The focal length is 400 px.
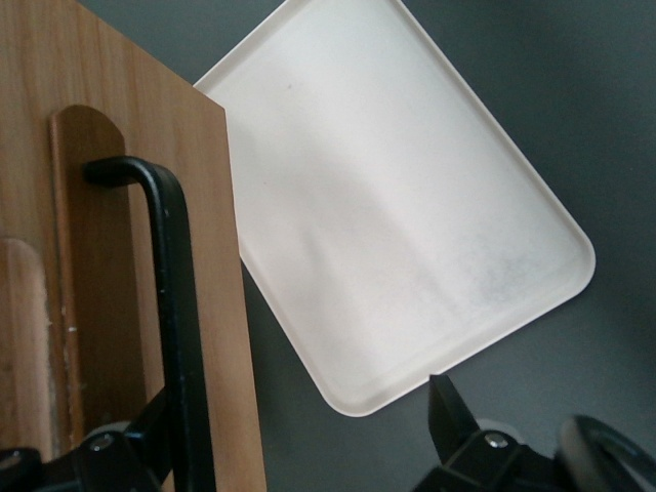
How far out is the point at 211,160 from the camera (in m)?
0.233

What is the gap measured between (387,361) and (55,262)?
0.973 feet

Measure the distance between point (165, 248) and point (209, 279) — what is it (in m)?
0.086

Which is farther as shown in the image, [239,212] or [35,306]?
[239,212]

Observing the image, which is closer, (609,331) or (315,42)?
(609,331)

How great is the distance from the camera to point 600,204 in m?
0.321

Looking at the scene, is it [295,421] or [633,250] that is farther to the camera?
[295,421]

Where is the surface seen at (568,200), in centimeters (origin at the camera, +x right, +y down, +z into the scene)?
(19.7, -3.9, 32.8)

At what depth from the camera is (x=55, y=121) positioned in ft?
0.452

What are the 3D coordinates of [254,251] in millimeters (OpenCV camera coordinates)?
(-81, 5, 409)

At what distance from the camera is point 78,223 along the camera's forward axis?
0.138 meters

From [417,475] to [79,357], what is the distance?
332mm

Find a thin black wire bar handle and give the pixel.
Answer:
(175, 308)

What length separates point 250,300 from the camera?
413 millimetres

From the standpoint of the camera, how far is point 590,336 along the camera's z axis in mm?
322

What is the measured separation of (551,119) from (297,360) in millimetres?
320

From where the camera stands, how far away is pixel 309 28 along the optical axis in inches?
15.58

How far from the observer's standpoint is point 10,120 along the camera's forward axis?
127mm
